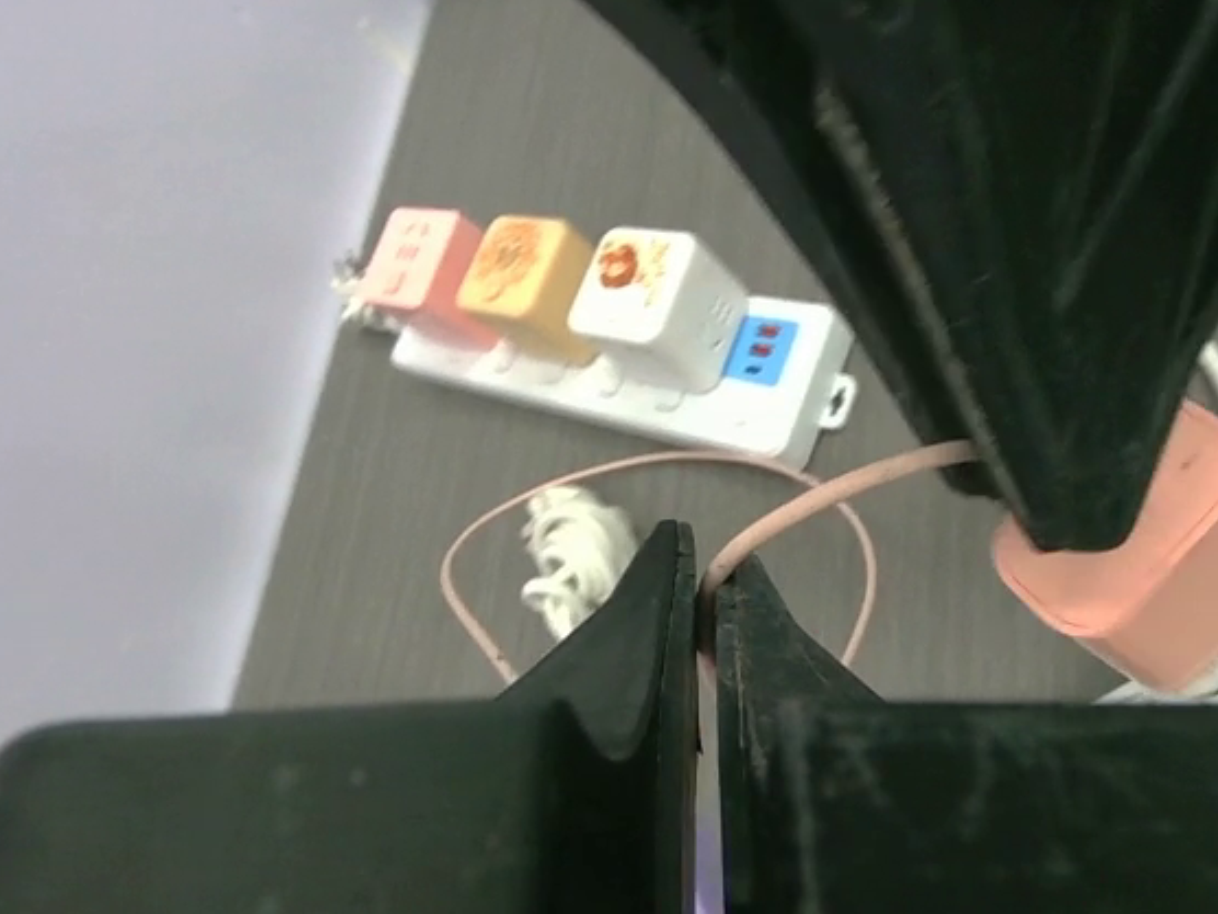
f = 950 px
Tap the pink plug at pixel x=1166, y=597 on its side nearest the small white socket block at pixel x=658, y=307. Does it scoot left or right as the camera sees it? right
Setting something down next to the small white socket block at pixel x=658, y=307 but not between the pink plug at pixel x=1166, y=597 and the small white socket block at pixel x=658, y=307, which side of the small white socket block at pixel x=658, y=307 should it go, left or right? left
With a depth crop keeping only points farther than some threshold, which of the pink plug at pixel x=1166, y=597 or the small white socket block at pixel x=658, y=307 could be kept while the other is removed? the small white socket block
